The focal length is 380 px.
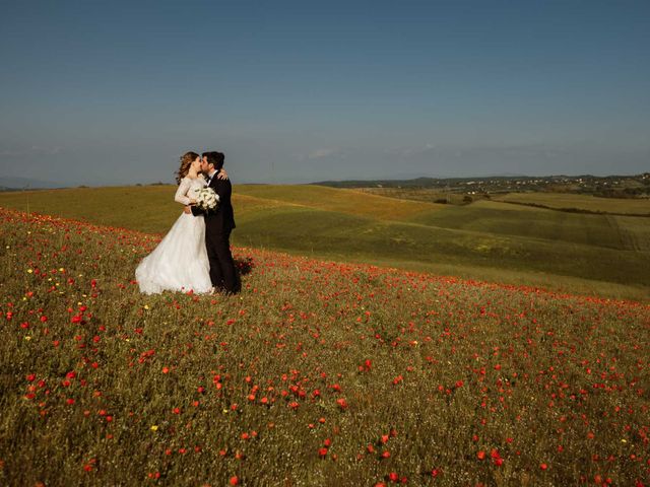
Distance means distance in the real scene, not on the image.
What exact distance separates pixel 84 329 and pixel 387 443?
193 inches

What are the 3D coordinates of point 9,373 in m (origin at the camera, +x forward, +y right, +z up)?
(4.62, -3.85, -1.59)

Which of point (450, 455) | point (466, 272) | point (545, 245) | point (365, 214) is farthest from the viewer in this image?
point (365, 214)

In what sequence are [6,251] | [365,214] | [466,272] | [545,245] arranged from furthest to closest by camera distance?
1. [365,214]
2. [545,245]
3. [466,272]
4. [6,251]

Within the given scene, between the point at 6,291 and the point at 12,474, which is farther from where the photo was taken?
the point at 6,291

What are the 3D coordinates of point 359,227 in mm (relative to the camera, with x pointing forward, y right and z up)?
(43750, 3939, 1823)

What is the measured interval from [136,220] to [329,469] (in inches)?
1796

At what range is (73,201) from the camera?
55.2m

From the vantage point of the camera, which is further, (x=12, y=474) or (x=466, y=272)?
(x=466, y=272)

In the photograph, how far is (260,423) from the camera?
4926 millimetres

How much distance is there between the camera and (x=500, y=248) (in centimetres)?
3769

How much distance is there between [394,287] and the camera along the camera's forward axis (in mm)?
13516

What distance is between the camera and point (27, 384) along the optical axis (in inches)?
178

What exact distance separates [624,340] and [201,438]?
12.0m

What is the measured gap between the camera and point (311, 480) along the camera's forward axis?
424 centimetres

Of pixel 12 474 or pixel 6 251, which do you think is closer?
pixel 12 474

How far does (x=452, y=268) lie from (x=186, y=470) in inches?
1081

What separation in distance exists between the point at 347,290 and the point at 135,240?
812 cm

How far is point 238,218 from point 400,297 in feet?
126

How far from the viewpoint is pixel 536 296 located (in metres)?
15.5

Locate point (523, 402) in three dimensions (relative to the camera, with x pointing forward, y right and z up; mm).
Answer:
(6613, 3475, -2782)

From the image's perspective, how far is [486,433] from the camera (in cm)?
554

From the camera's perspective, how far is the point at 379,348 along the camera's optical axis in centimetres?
821
